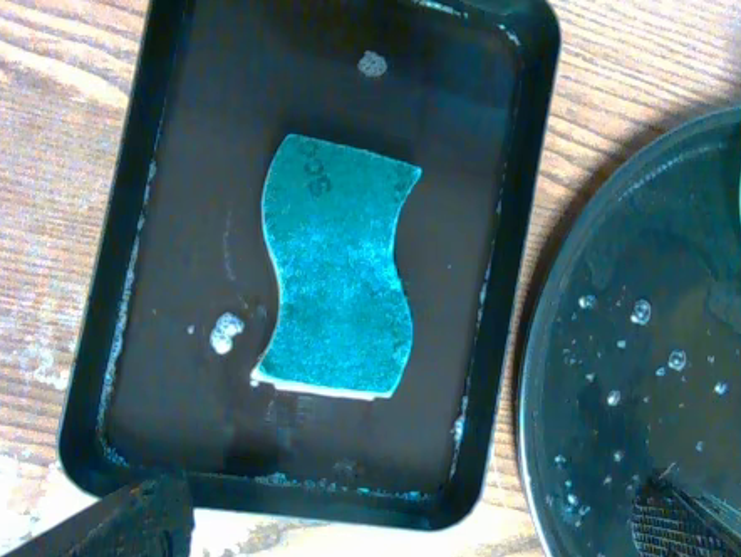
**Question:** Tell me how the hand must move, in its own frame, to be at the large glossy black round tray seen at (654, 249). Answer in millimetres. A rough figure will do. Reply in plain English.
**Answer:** Measured from the fingertips in the tool frame, the large glossy black round tray seen at (654, 249) lies 144 mm to the right, 42 mm down and 235 mm forward.

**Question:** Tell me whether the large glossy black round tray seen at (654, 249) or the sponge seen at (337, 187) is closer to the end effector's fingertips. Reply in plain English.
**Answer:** Between the large glossy black round tray seen at (654, 249) and the sponge seen at (337, 187), the closer to the fingers is the sponge.

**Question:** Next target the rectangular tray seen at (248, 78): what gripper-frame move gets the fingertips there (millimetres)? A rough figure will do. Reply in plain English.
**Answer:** In the tool frame, the rectangular tray seen at (248, 78) is offset from the fingertips by 83 mm to the left, 54 mm up and 223 mm forward.

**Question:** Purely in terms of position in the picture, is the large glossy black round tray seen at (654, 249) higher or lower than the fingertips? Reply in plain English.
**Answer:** The large glossy black round tray seen at (654, 249) is higher in the picture.

